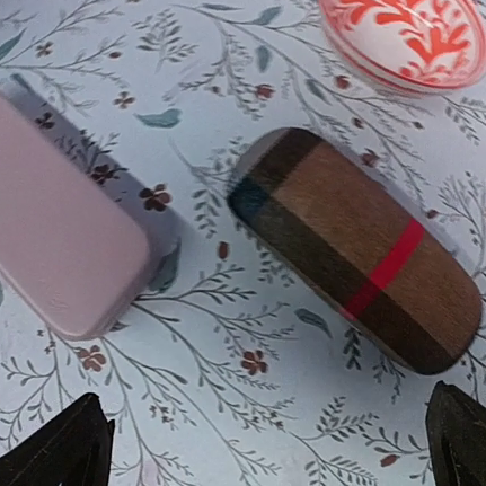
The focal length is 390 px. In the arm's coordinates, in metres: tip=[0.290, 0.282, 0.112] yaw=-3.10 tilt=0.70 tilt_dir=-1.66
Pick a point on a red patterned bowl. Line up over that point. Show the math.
Red patterned bowl: pixel (401, 24)
Going straight down, the gripper lands at: (247, 368)
Offset right in the picture: about 0.110 m
Offset up in the picture: about 0.220 m
Picture right, in the arm's axes = (cos(yaw), sin(yaw)) = (cos(-3.10), sin(-3.10)) = (-0.999, -0.042)
Picture up, in the arm's axes = (-sin(yaw), cos(yaw)) = (0.042, -0.999)
Move = offset right * picture right + offset up * picture up = 0.110 * (-0.999, -0.042) + 0.220 * (0.042, -0.999) = (-0.101, -0.224) m
Target = tip + move = (0.290, 0.282) + (-0.101, -0.224) = (0.189, 0.058) m
Length of the move = sqrt((-0.101)^2 + (-0.224)^2) = 0.246 m
Lined up before moving (within 0.02 m)? 0.246 >= 0.02, so no
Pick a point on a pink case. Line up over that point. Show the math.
Pink case: pixel (63, 244)
Going straight down, the gripper lands at: (247, 368)
Offset right in the picture: about -0.090 m
Offset up in the picture: about 0.061 m
Picture right, in the arm's axes = (cos(yaw), sin(yaw)) = (cos(-3.10), sin(-3.10)) = (-0.999, -0.042)
Picture up, in the arm's axes = (-sin(yaw), cos(yaw)) = (0.042, -0.999)
Move = offset right * picture right + offset up * picture up = -0.090 * (-0.999, -0.042) + 0.061 * (0.042, -0.999) = (0.092, -0.057) m
Target = tip + move = (0.290, 0.282) + (0.092, -0.057) = (0.382, 0.225) m
Length of the move = sqrt(0.092^2 + (-0.057)^2) = 0.108 m
Lined up before moving (within 0.02 m)? 0.108 >= 0.02, so no
